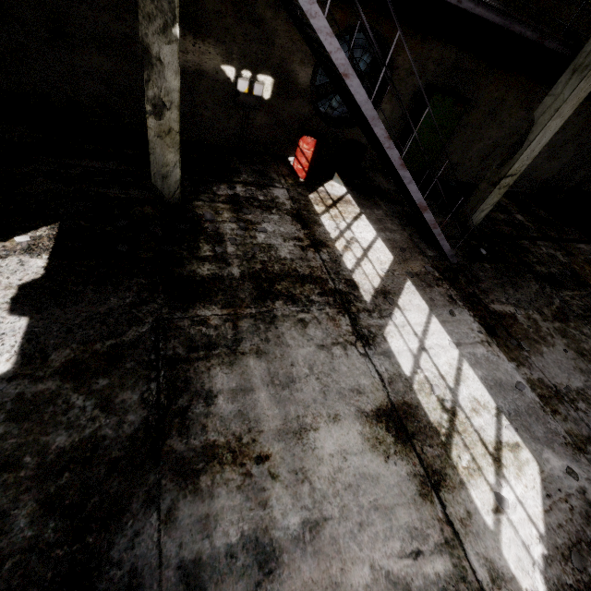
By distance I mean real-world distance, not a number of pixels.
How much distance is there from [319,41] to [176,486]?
5.02 metres

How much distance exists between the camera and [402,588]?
271 centimetres

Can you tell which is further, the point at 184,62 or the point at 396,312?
the point at 184,62

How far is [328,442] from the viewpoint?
3404mm

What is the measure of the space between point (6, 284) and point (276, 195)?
4.99 metres

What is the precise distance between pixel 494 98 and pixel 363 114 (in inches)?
308

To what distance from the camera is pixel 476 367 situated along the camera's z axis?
485 cm

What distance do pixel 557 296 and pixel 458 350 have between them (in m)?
4.28

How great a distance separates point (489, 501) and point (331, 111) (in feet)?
28.7

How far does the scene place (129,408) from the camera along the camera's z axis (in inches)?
122

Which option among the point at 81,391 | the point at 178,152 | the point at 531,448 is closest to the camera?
the point at 81,391

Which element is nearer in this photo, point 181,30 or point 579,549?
point 579,549

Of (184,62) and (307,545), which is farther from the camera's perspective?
(184,62)

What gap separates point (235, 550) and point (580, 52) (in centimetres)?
1005

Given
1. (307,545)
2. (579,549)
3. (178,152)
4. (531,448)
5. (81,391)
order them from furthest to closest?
1. (178,152)
2. (531,448)
3. (579,549)
4. (81,391)
5. (307,545)

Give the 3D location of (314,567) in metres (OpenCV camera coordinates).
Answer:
(0.17, 2.43, 2.64)

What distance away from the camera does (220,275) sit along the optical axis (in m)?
4.69

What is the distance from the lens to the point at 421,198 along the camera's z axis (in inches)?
201

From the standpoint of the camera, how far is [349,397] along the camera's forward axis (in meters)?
3.87

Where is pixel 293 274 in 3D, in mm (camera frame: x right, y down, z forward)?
(-40, -363, 5168)

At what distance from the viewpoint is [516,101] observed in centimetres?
923

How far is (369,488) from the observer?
320 centimetres

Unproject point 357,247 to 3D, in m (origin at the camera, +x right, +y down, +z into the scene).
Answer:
(1.33, -1.01, 6.29)
